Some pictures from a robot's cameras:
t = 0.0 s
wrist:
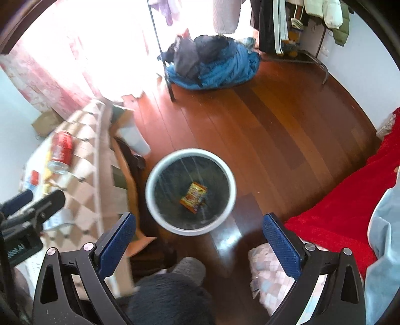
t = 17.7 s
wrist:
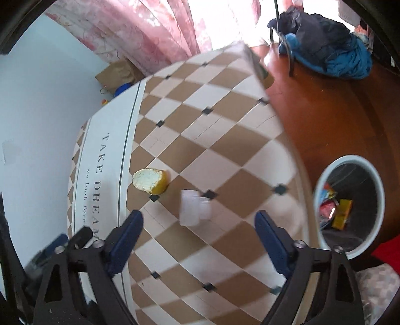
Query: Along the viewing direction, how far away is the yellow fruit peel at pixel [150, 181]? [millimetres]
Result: 195 mm
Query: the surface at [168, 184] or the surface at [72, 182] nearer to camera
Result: the surface at [168, 184]
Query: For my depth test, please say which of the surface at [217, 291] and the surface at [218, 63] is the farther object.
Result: the surface at [218, 63]
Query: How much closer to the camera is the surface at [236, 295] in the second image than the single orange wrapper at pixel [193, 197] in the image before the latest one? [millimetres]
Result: 489 mm
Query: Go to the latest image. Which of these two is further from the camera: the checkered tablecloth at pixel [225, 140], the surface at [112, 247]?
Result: the checkered tablecloth at pixel [225, 140]
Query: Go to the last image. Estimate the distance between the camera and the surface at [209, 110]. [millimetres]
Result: 209 mm
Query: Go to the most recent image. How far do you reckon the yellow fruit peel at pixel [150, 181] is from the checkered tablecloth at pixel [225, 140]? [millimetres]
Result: 109 mm
